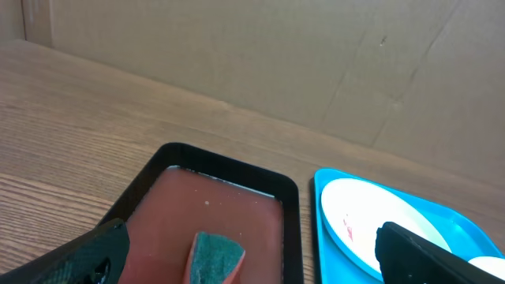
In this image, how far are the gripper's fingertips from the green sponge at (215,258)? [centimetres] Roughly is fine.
Close to 16 cm.
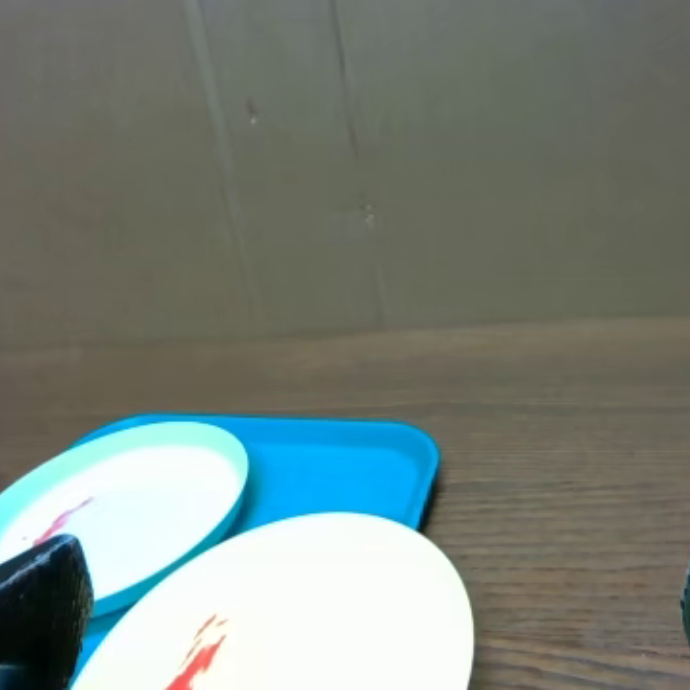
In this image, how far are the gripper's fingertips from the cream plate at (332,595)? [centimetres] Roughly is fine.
Close to 24 cm.
